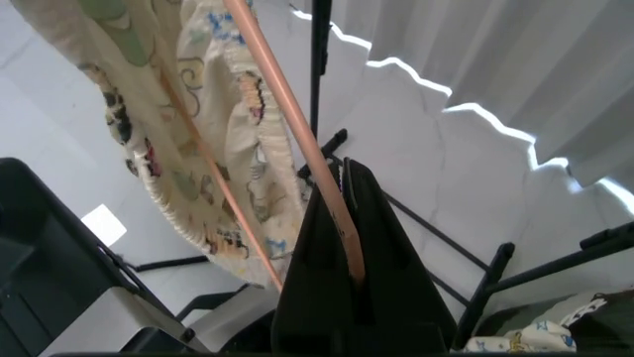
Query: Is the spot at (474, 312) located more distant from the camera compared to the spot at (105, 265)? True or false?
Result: true
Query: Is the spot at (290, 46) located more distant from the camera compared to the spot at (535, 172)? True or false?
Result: true
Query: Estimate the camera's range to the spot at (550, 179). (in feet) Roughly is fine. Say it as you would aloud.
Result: four feet
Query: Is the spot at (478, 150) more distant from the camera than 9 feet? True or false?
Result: false
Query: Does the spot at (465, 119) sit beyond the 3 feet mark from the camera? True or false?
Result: true
